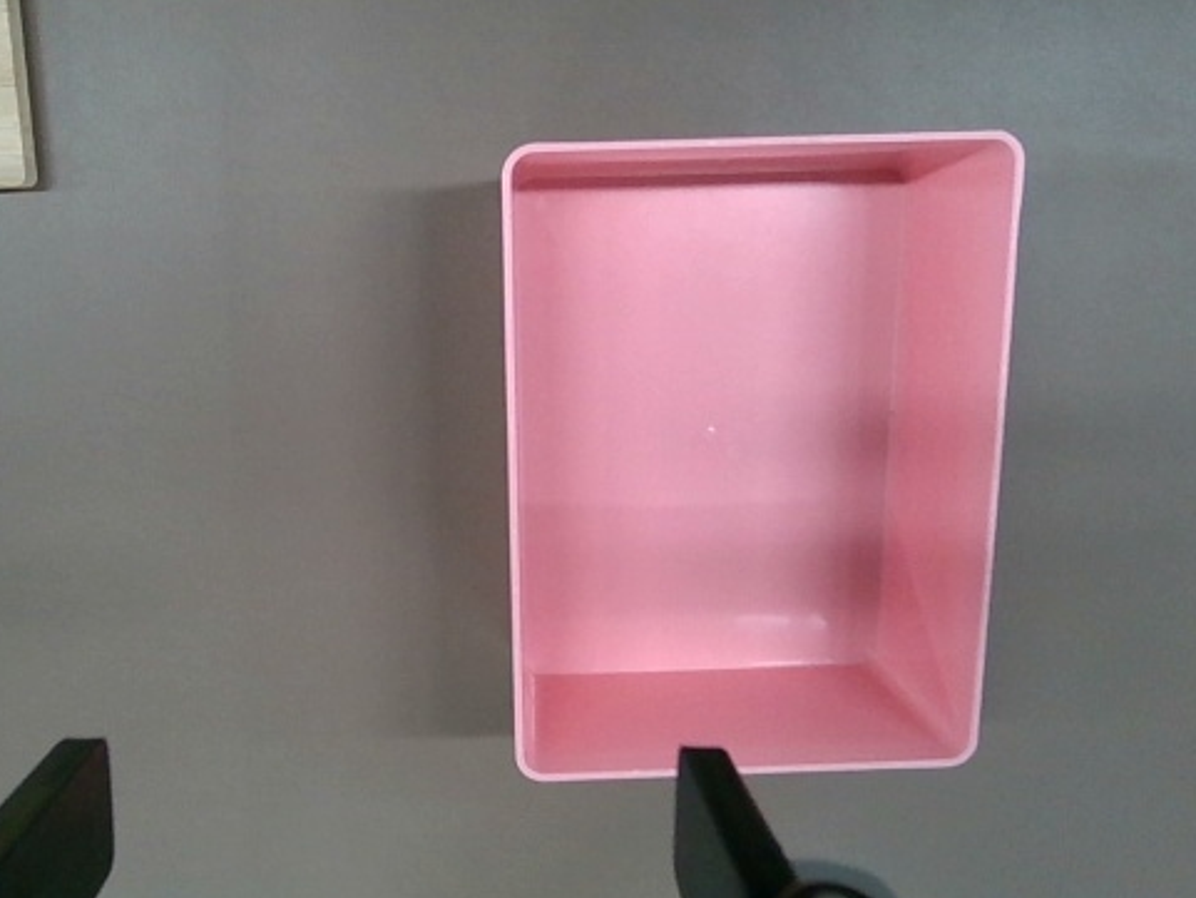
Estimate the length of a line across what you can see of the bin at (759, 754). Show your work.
Real span ≈ 25.9 cm
Opposite edges: (507, 462), (1000, 451)
Apparent span = √((1000 − 507)² + (462 − 451)²) = 493 px
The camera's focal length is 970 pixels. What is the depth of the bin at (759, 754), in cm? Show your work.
Distance from the camera = focal length × real span ÷ apparent span = 970 × 25.9 ÷ 493 = 51.0 cm
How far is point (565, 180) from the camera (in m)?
0.539
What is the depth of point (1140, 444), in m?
0.573
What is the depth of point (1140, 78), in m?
0.530
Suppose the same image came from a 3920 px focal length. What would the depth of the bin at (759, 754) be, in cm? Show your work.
Distance from the camera = focal length × real span ÷ apparent span = 3920 × 25.9 ÷ 493 = 205.9 cm
